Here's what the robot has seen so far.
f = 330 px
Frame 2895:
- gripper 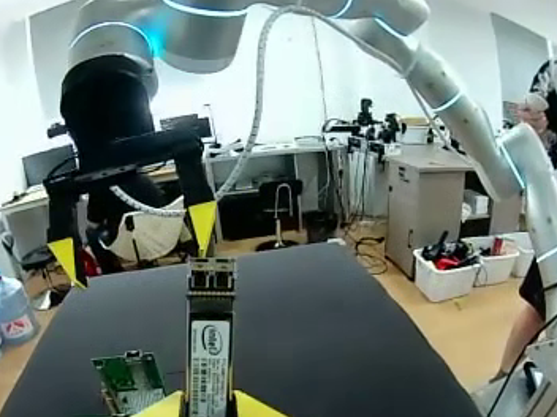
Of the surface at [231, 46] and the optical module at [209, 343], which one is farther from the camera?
Comparing how far the optical module at [209, 343] and the surface at [231, 46] are from the camera, the farther is the surface at [231, 46].
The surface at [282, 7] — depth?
The distance from the camera to the surface at [282, 7] is 358 millimeters.
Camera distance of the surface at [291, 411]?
From the lens, the surface at [291, 411] is about 360 millimeters away.
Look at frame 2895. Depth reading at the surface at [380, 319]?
The depth of the surface at [380, 319] is 532 millimeters.
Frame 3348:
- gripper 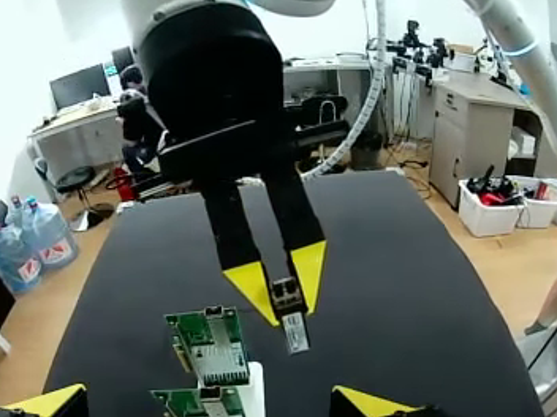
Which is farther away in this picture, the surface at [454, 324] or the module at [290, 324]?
Of the surface at [454, 324] and the module at [290, 324], the more distant from the viewpoint is the surface at [454, 324].
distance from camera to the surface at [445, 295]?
Along the camera's viewing axis, the surface at [445, 295] is 452 millimeters out.
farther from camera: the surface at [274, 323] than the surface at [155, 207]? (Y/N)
N
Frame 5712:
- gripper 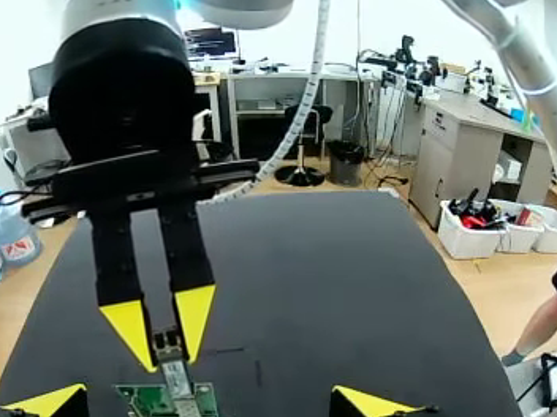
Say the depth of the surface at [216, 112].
From the look of it, the surface at [216, 112] is 2341 millimeters from the camera.
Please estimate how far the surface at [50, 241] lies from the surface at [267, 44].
The surface at [267, 44] lies at a distance from the surface at [50, 241] of about 2289 millimeters.
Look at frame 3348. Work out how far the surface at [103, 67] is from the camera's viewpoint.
Along the camera's viewing axis, the surface at [103, 67] is 2649 millimeters out.
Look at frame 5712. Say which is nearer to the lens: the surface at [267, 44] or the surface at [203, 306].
Measured from the camera, the closer of the surface at [267, 44] and the surface at [203, 306] is the surface at [203, 306].
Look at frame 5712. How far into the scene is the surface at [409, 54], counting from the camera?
Relative to the camera, the surface at [409, 54] sits at a depth of 2018 millimeters.
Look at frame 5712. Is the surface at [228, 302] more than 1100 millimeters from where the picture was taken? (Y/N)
N
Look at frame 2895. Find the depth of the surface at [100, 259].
From the look of it, the surface at [100, 259] is 1955 millimeters from the camera.
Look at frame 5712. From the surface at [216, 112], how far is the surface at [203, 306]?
The surface at [216, 112] and the surface at [203, 306] are 2335 millimeters apart.
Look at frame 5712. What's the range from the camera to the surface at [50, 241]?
From the look of it, the surface at [50, 241] is 1785 millimeters from the camera.
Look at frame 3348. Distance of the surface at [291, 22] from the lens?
The surface at [291, 22] sits 2611 millimeters from the camera.
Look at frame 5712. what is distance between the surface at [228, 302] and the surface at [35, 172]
The distance separating the surface at [228, 302] and the surface at [35, 172] is roughly 2159 millimeters.
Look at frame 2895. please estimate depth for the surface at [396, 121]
Relative to the camera, the surface at [396, 121] sits at a depth of 2179 millimeters.
